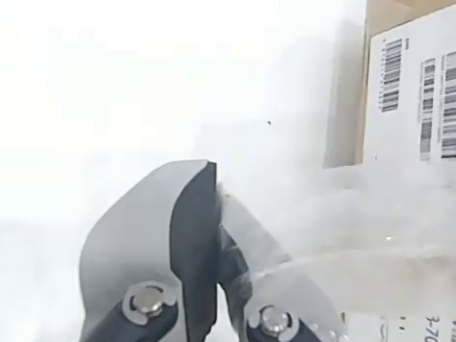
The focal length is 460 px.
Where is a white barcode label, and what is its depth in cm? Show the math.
Pixel: (392, 57)
Endpoints: (388, 111), (392, 40)
Apparent size = sqrt((392 - 388)**2 + (111 - 40)**2) = 71 px
Physical size ~ 3.5 cm
Depth = focal length * physical size / apparent size = 460 * 3.5 / 71 = 22.7 cm
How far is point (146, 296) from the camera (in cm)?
8.8
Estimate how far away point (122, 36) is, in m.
0.209
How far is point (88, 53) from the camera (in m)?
0.203
